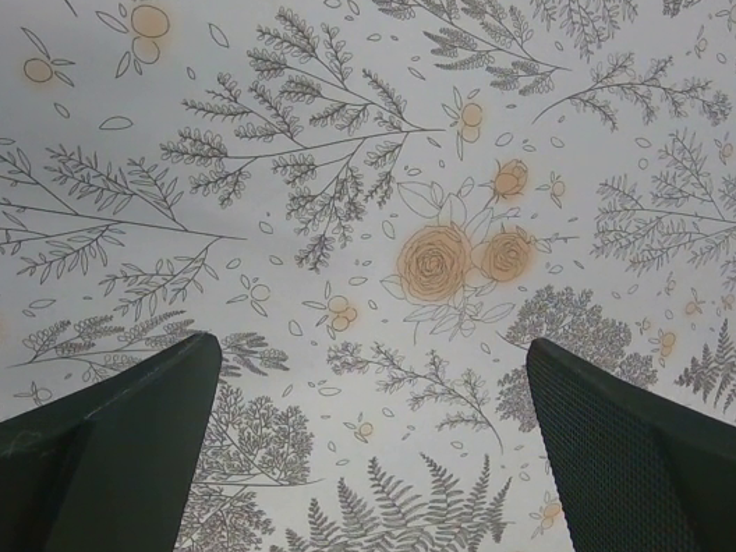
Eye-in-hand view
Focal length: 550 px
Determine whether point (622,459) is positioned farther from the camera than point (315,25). no
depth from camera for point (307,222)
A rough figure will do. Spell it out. twenty-four centimetres
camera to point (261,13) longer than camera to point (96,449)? yes
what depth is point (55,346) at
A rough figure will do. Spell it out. twenty-two centimetres
